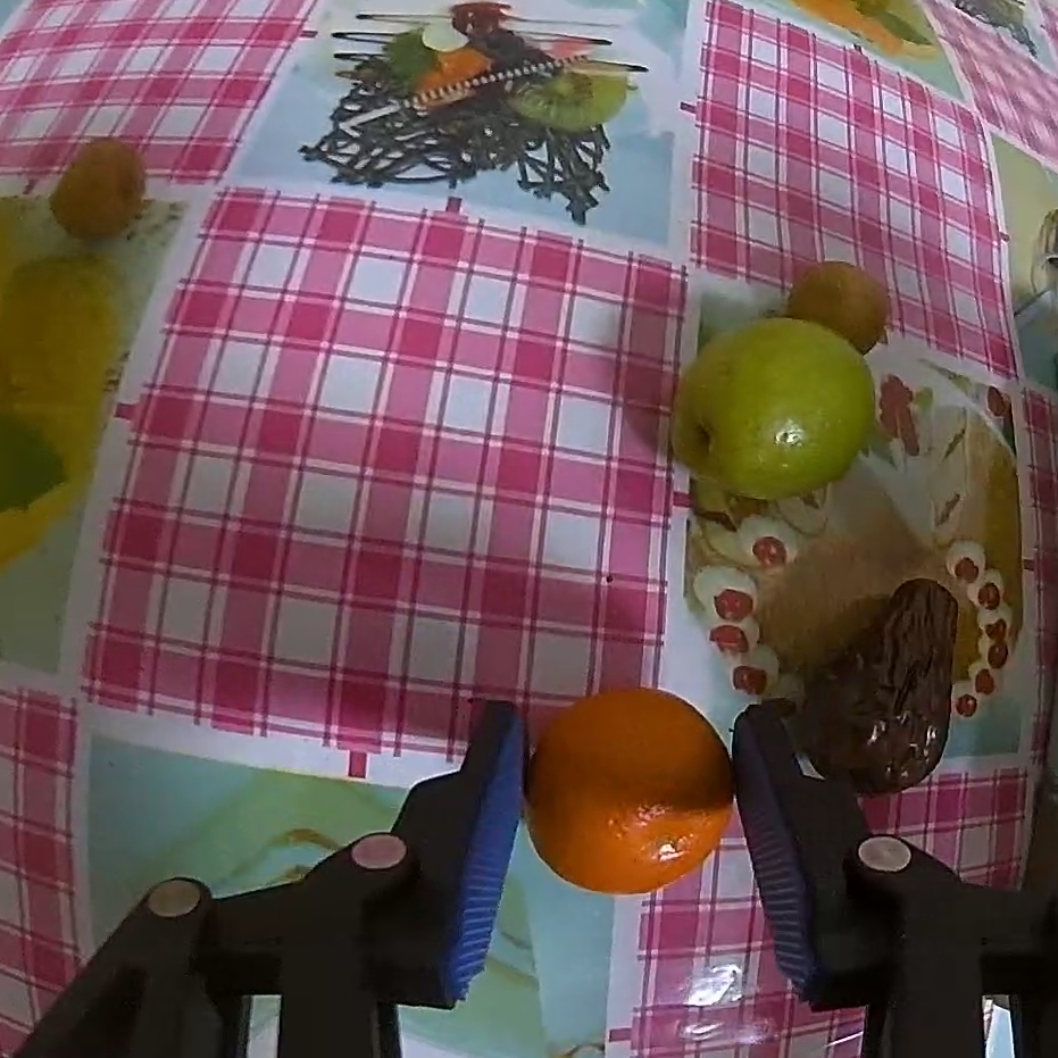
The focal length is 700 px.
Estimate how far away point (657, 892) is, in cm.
13.4
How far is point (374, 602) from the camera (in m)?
0.129
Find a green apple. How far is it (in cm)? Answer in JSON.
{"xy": [776, 408], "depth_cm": 12.8}
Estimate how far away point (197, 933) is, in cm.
5.6
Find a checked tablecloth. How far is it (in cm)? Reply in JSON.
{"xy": [384, 442], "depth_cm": 13.5}
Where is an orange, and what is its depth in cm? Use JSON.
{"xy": [629, 789], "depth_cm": 10.6}
